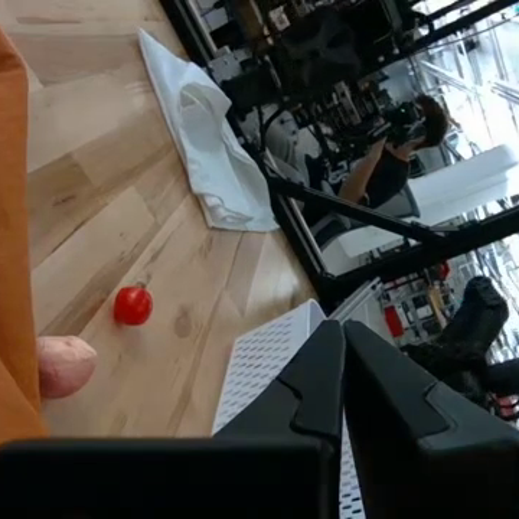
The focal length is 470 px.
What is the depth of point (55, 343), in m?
0.22
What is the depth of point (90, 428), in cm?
25.0
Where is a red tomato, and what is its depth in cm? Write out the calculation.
Location: (133, 297)
Endpoints: (133, 286), (133, 325)
Apparent size = 325 - 286 = 39 px
Real size ≈ 2.5 cm
Depth = focal length × real size / apparent size = 470 × 2.5 / 39 = 30.1 cm
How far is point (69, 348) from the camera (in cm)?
22.2
